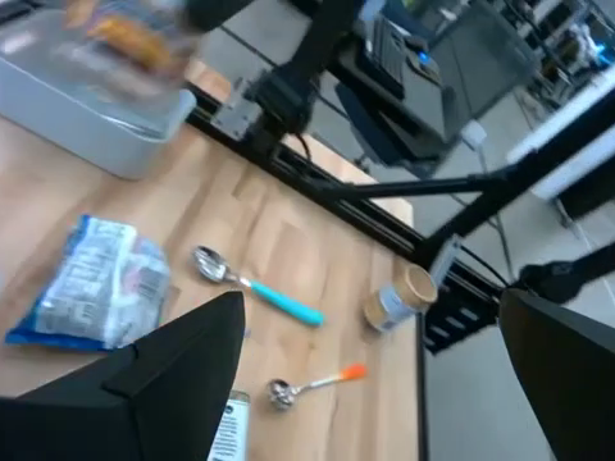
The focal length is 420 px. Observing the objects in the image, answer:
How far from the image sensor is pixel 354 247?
0.717 metres

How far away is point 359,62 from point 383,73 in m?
0.069

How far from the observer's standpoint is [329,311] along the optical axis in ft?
1.956

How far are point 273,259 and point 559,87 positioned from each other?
5.288 metres

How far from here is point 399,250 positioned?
775 mm

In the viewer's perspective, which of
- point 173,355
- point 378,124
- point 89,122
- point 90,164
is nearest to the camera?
point 173,355

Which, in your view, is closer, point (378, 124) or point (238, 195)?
point (238, 195)

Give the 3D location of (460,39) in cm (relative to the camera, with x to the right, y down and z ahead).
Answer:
(74.7, -93.5, 197.5)

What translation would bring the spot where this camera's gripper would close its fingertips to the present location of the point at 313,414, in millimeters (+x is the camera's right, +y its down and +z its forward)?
(-11, 196, 376)

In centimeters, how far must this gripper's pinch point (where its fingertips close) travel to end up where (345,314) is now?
51.3

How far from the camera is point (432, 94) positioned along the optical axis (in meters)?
1.290

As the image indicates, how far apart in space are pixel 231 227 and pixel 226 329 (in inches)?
19.82

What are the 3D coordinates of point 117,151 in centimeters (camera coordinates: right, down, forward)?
(-22.3, -9.3, 50.3)

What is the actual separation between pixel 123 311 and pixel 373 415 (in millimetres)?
332

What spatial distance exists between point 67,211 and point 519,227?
3.704 metres

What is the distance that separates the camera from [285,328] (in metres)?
0.535

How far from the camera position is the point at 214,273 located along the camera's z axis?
1.686 ft

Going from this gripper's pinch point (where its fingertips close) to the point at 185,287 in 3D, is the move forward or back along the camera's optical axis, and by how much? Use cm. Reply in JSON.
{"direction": "forward", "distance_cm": 38.6}

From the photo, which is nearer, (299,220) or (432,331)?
(299,220)

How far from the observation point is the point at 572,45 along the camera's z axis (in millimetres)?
4341

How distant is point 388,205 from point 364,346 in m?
0.348

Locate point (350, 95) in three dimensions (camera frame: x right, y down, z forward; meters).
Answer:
(0.201, -0.625, 1.916)

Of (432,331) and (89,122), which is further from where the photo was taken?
(432,331)

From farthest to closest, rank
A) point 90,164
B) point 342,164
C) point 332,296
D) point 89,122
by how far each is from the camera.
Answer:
point 342,164, point 332,296, point 90,164, point 89,122

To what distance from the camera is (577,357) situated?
74 millimetres

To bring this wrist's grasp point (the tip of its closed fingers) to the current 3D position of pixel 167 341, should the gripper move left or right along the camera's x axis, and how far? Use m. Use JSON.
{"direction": "left", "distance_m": 0.043}

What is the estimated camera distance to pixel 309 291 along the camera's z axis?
59.7 centimetres
